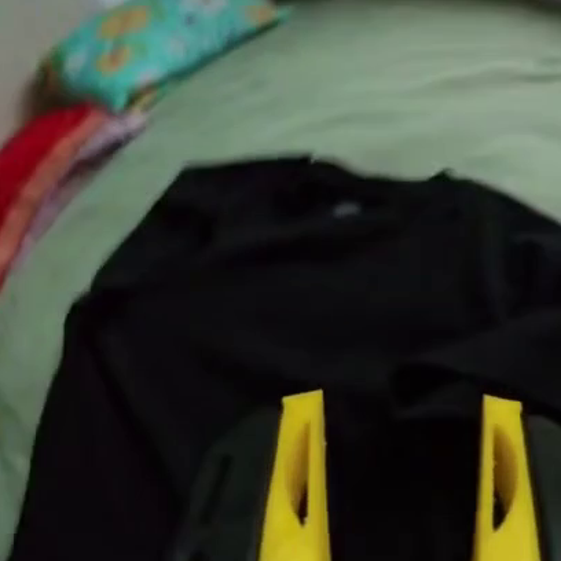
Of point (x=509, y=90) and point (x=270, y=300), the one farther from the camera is point (x=509, y=90).
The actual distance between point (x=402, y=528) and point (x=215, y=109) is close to 0.767 metres.
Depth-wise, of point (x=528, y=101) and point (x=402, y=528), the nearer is point (x=402, y=528).
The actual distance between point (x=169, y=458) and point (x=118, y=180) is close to 0.563 metres.
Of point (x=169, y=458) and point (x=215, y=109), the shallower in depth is point (x=169, y=458).
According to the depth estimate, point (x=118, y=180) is 0.716 metres from the camera.
